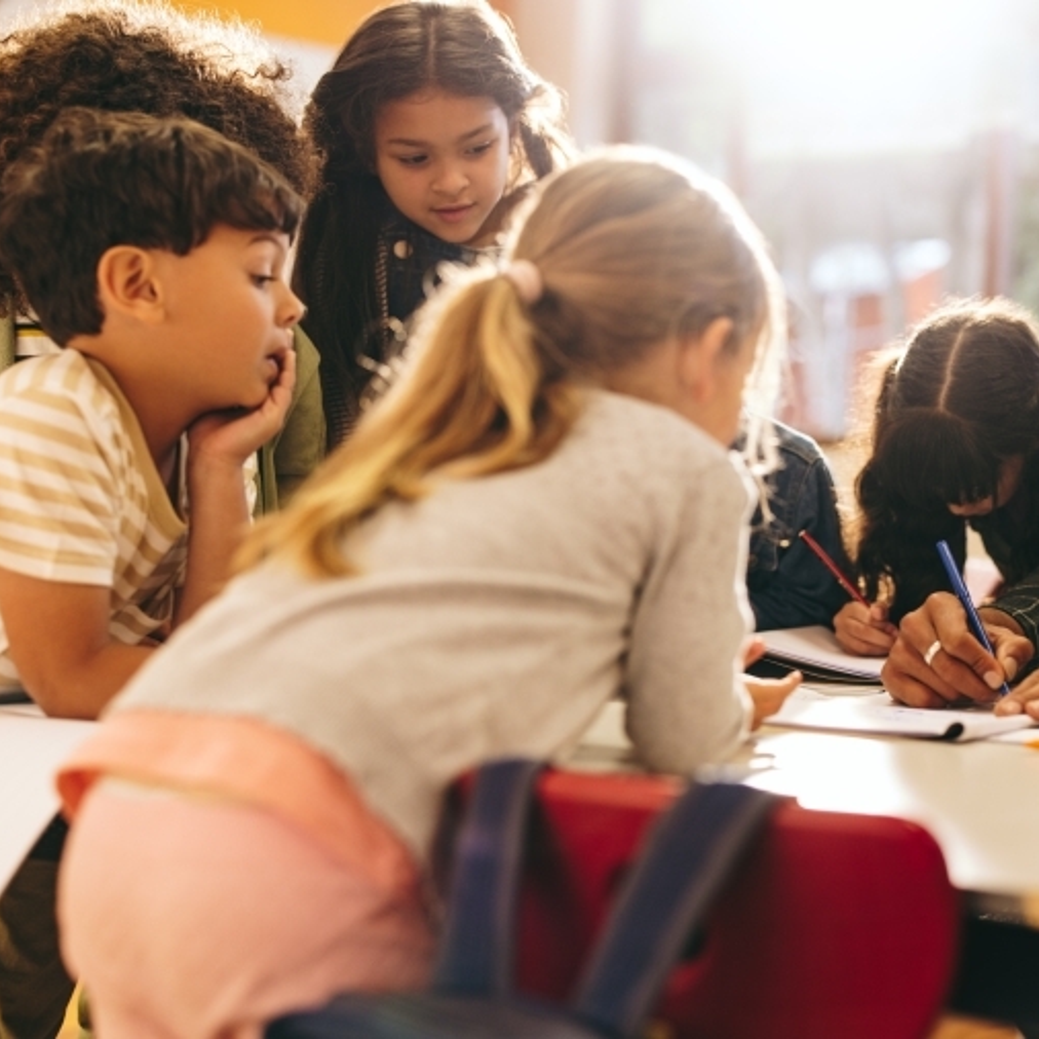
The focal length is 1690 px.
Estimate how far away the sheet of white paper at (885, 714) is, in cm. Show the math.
Endpoints: (781, 706), (1025, 728)
Actual span ≈ 23.1 cm
Span in the image = √((1025 - 781)² + (728 - 706)²) = 245 px
Depth = focal length × actual span / span in the image = 1690 × 23.1 / 245 = 159.3 cm
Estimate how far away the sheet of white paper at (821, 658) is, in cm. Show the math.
Endpoints: (758, 635), (881, 668)
Actual span ≈ 15.0 cm
Span in the image = √((881 - 758)² + (668 - 635)²) = 127 px
Depth = focal length × actual span / span in the image = 1690 × 15.0 / 127 = 199.6 cm
